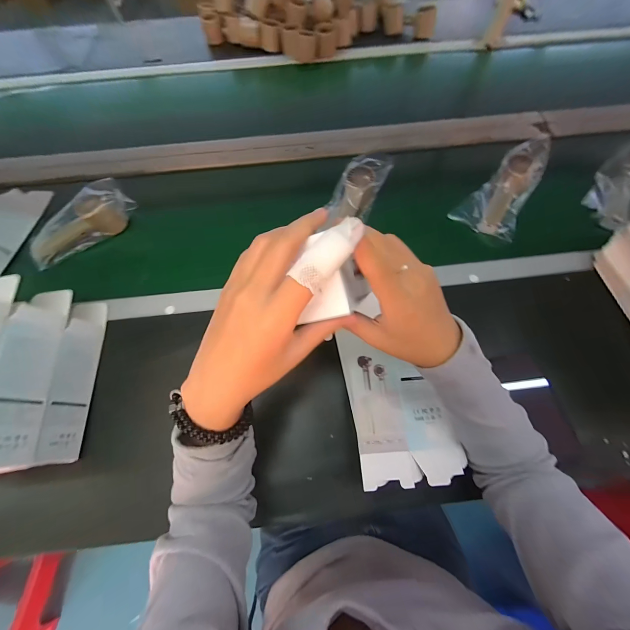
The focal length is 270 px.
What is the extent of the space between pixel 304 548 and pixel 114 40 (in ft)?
4.75

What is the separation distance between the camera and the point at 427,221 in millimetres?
628

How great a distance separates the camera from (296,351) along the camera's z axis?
0.20 meters

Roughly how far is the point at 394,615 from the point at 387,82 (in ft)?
4.07

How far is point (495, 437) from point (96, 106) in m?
1.37

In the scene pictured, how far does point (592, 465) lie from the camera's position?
1.236 ft

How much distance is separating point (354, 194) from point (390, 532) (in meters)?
0.56

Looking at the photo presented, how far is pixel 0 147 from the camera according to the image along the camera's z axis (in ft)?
2.79

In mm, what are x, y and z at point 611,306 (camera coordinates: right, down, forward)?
(486, -14, 448)

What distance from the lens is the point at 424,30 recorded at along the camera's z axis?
803 millimetres

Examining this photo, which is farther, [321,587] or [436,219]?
[436,219]

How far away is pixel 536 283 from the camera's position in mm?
476

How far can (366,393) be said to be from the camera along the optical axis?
1.129 ft

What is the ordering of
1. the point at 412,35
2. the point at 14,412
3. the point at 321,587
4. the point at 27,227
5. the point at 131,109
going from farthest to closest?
the point at 131,109
the point at 412,35
the point at 27,227
the point at 321,587
the point at 14,412

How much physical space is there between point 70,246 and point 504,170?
81.4cm

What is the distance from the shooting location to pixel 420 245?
652mm

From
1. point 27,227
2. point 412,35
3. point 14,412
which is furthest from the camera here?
point 412,35

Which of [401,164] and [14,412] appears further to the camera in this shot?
[401,164]

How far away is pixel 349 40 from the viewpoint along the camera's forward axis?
0.79m

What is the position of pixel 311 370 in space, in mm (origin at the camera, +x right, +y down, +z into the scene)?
(-6, 96, 473)

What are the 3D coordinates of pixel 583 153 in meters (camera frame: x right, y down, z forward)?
(0.554, -0.334, 0.564)

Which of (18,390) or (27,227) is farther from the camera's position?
(27,227)

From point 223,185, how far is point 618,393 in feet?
3.04
